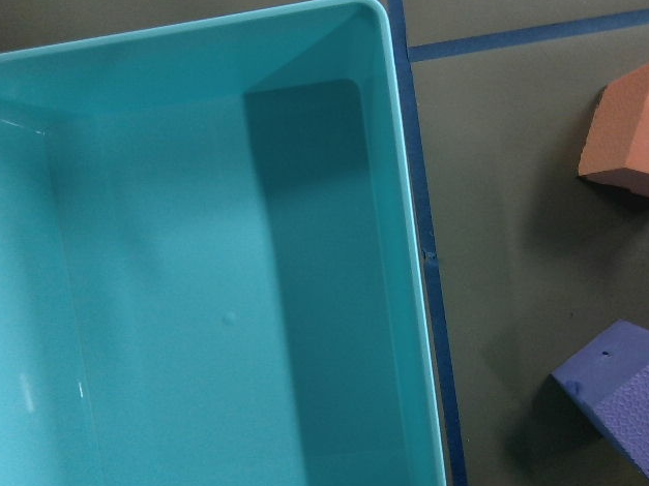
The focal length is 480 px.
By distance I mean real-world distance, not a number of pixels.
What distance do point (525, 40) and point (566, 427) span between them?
0.871ft

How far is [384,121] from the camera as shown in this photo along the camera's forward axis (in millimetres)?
251

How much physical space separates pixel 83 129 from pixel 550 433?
1.273 feet

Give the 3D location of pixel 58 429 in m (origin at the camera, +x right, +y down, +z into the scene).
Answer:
(-0.178, 0.125, 0.320)

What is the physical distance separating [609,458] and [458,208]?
8.12 inches

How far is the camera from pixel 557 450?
0.336m

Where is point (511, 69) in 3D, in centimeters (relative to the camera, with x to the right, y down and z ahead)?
(12.4, -11.4, 31.8)

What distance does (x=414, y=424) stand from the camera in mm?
290

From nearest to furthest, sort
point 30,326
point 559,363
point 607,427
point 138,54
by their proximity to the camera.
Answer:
point 138,54, point 607,427, point 30,326, point 559,363

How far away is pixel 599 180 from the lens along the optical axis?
0.311m

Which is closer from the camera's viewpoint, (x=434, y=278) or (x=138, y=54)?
(x=138, y=54)

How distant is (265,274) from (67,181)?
0.153 meters

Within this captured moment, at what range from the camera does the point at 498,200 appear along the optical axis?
0.325 metres

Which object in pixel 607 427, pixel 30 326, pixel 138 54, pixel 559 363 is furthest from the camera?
pixel 559 363

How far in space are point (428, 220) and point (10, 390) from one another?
11.11 inches

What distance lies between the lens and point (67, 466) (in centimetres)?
32.4

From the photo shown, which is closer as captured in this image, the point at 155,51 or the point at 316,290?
the point at 155,51

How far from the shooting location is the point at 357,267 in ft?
1.088

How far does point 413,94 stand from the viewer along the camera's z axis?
1.059ft

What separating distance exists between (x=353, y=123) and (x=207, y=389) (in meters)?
0.213

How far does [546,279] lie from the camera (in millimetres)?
327

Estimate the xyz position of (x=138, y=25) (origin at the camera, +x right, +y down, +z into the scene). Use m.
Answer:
(-0.128, -0.150, 0.329)

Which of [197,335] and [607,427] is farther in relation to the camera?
[197,335]
